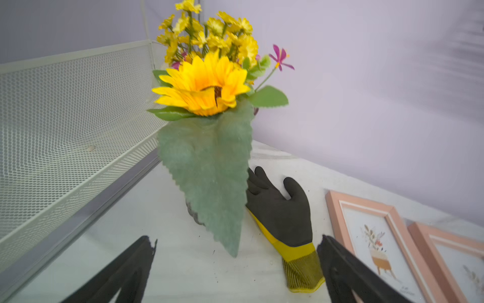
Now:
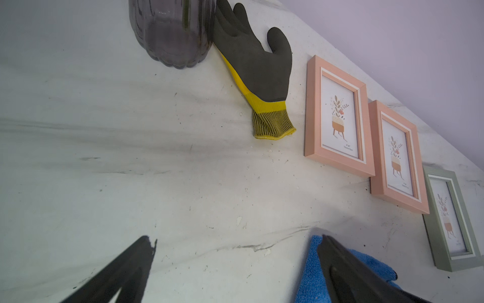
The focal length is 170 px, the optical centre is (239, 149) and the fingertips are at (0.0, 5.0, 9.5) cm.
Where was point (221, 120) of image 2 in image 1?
[253, 272]
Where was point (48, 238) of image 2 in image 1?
out of view
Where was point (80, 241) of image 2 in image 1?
out of view
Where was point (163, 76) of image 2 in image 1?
[204, 236]
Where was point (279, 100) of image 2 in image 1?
[306, 242]
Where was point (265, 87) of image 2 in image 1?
[290, 232]
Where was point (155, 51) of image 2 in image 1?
[199, 219]
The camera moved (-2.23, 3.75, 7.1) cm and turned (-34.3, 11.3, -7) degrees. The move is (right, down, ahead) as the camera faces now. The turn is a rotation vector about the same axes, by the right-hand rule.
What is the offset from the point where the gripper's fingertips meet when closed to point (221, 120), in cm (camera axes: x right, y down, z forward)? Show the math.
In image 1: (253, 272)
Lens distortion: small, but non-square pixels can throw off triangulation
Estimated depth ≈ 24.4 cm
Right of the camera ≈ -2.6 cm
Down from the camera ≈ -3.9 cm
Offset = (right, down, depth) - fingertips = (-2.6, -3.9, 24.4) - (0.0, 5.0, 9.5) = (-2.6, -8.9, 14.9) cm
Between the fingers? no
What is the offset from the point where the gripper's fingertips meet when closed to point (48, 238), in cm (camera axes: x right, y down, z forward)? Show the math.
In image 1: out of view, so can't triangulate
Estimated depth ≈ 15.2 cm
Right of the camera ≈ -17.2 cm
Down from the camera ≈ 7.6 cm
Offset = (right, down, depth) - fingertips = (-17.2, 7.6, 15.2) - (0.0, 5.0, 9.5) = (-17.2, 2.6, 5.7) cm
Between the fingers? no
